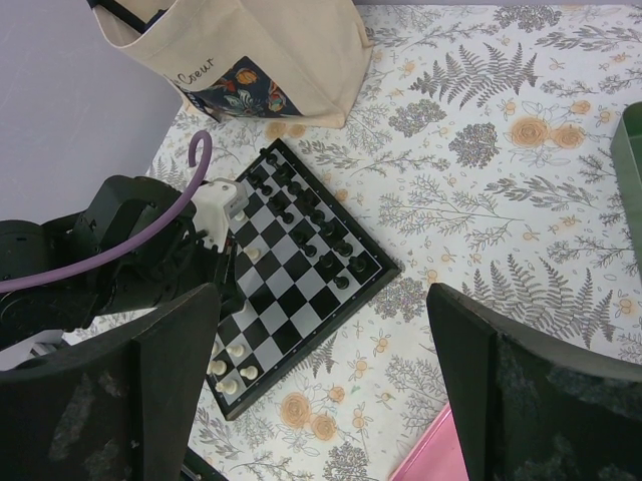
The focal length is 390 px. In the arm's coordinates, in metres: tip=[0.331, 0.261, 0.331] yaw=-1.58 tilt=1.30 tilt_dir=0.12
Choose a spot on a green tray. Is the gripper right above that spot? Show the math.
Green tray: pixel (627, 140)
Spot straight below the gripper: (451, 369)
Error right in the image ≈ 0.189 m
Error up in the image ≈ 0.184 m
Image right, in the arm's axes = (cos(yaw), sin(yaw)) = (cos(-1.58), sin(-1.58)) = (-0.009, -1.000)
Image up, in the arm's axes = (-sin(yaw), cos(yaw)) = (1.000, -0.009)
Move = error right × image right + error up × image up = 0.189 × (-0.009, -1.000) + 0.184 × (1.000, -0.009) = (0.182, -0.191) m
Goal = tip + move = (0.331, 0.261) + (0.182, -0.191) = (0.513, 0.070) m
Length of the move = √(0.182² + (-0.191)²) = 0.264 m
Lined up (within 0.02 m)? 0.264 ≥ 0.02, so no
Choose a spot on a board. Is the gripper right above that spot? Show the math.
Board: pixel (297, 305)
Spot straight below the gripper: (451, 369)
Error right in the image ≈ -0.173 m
Error up in the image ≈ 0.082 m
Image right, in the arm's axes = (cos(yaw), sin(yaw)) = (cos(-1.58), sin(-1.58)) = (-0.009, -1.000)
Image up, in the arm's axes = (-sin(yaw), cos(yaw)) = (1.000, -0.009)
Move = error right × image right + error up × image up = -0.173 × (-0.009, -1.000) + 0.082 × (1.000, -0.009) = (0.084, 0.172) m
Goal = tip + move = (0.331, 0.261) + (0.084, 0.172) = (0.415, 0.433) m
Length of the move = √(0.084² + 0.172²) = 0.191 m
Lined up (within 0.02 m)? 0.191 ≥ 0.02, so no
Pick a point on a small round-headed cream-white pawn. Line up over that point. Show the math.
Small round-headed cream-white pawn: pixel (251, 373)
Spot straight below the gripper: (451, 369)
Error right in the image ≈ -0.235 m
Error up in the image ≈ 0.004 m
Image right, in the arm's axes = (cos(yaw), sin(yaw)) = (cos(-1.58), sin(-1.58)) = (-0.009, -1.000)
Image up, in the arm's axes = (-sin(yaw), cos(yaw)) = (1.000, -0.009)
Move = error right × image right + error up × image up = -0.235 × (-0.009, -1.000) + 0.004 × (1.000, -0.009) = (0.006, 0.235) m
Goal = tip + move = (0.331, 0.261) + (0.006, 0.235) = (0.337, 0.496) m
Length of the move = √(0.006² + 0.235²) = 0.235 m
Lined up to begin with (within 0.02 m)? 0.235 ≥ 0.02, so no
